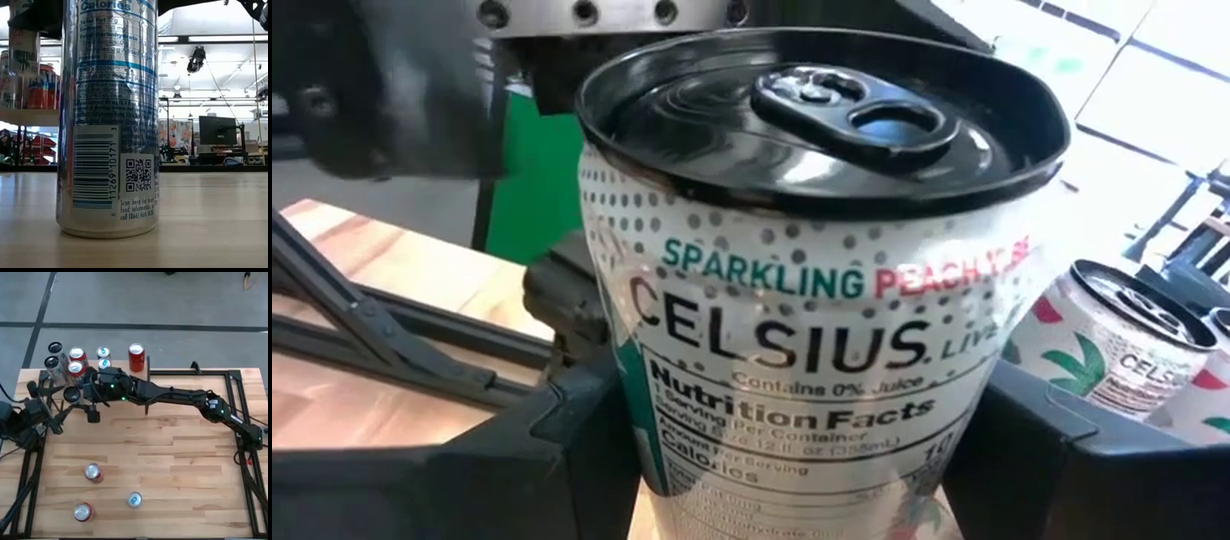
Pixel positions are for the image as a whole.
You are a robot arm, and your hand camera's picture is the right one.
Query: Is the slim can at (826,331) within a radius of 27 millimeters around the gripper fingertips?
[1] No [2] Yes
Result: 1
